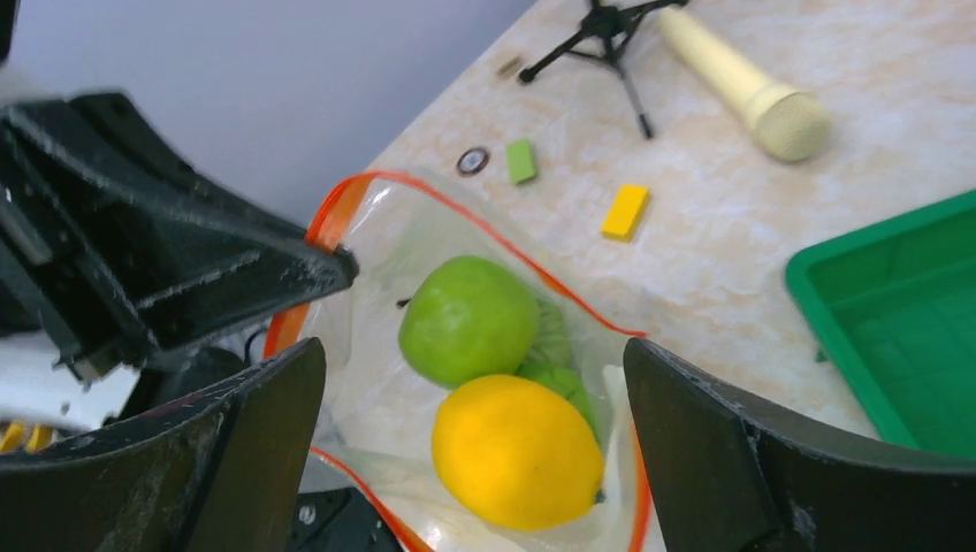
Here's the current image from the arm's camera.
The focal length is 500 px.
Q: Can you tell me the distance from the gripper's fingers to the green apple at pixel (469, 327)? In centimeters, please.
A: 10.9 cm.
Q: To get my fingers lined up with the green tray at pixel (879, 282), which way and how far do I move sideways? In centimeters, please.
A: Right: 24.4 cm.
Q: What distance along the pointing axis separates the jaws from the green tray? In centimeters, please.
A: 11.2 cm.
